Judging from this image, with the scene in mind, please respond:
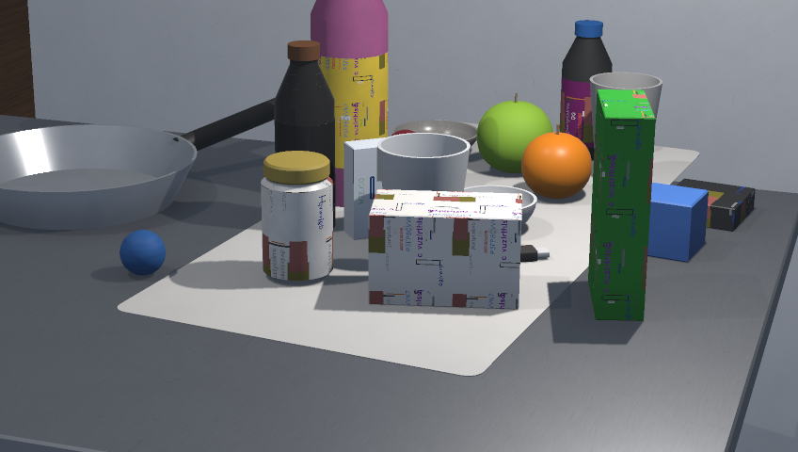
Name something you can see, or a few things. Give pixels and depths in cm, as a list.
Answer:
- box (445, 249): 132.0 cm
- block (677, 221): 143.7 cm

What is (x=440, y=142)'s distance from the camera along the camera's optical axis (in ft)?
4.772

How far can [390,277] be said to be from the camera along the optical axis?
133.2 cm

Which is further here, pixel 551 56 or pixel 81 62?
pixel 81 62

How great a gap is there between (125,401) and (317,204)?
280mm

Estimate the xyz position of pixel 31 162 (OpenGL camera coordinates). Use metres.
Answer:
(-0.384, 0.066, -1.678)

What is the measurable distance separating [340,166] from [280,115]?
0.115 meters

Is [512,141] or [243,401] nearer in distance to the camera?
[243,401]

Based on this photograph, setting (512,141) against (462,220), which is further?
(512,141)

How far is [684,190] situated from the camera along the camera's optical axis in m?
1.469

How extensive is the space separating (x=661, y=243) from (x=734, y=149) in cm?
60.9

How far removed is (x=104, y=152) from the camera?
1700mm

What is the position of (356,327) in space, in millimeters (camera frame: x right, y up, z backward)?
(-35, -82, -1294)

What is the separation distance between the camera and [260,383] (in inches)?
46.86

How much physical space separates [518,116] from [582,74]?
0.102 m

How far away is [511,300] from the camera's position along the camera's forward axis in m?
1.330

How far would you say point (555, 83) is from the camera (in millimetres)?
2066

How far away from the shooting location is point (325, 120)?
4.862 feet
